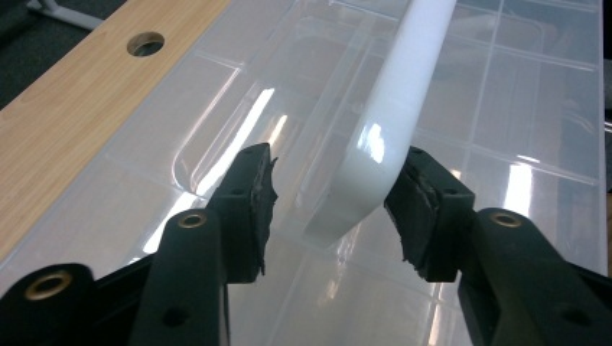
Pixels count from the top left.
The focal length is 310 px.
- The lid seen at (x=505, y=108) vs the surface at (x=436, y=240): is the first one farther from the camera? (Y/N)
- Y
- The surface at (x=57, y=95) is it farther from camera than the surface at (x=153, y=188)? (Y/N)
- Y
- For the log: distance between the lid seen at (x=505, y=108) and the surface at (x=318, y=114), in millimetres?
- 215mm
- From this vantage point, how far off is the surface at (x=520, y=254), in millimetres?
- 61mm
